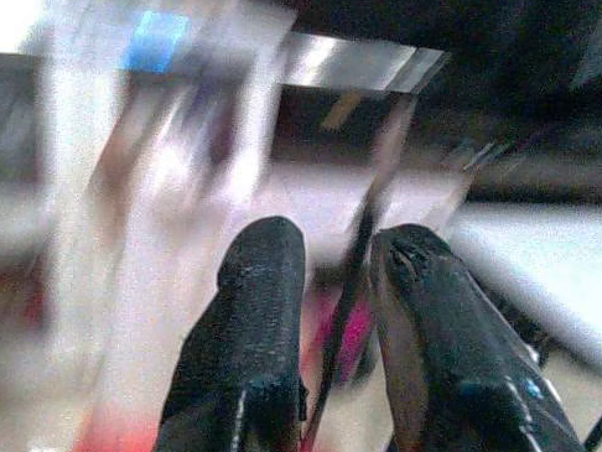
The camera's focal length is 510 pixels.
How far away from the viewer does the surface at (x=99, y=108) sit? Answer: ~885 mm
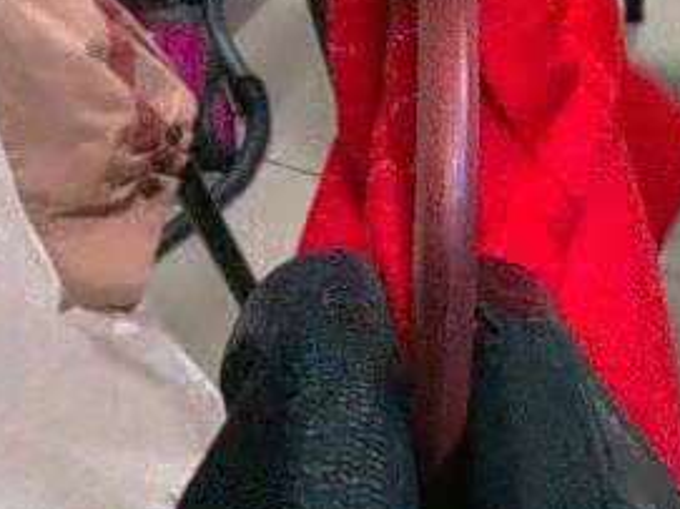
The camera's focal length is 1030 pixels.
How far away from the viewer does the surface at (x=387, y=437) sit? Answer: ~66 mm
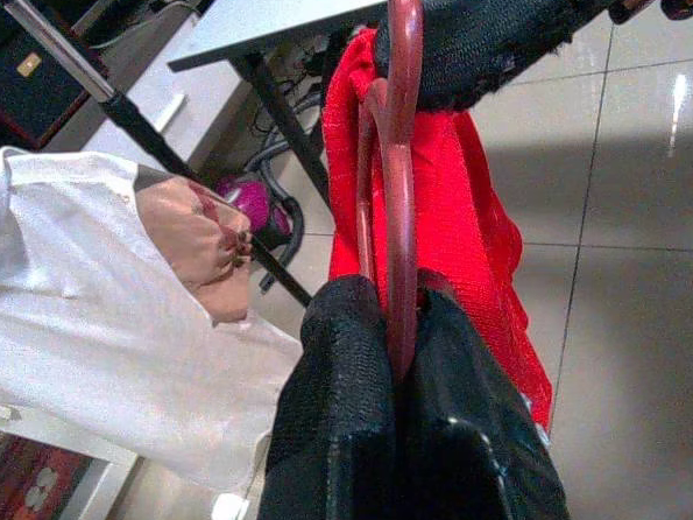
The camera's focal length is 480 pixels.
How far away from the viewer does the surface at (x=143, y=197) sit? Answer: ~399 mm
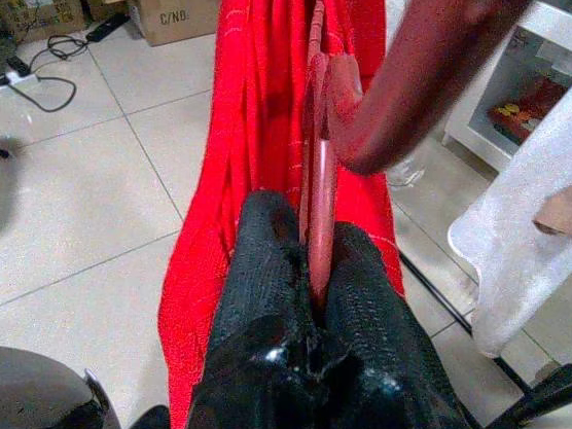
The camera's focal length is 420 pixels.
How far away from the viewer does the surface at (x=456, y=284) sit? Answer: ~979 mm
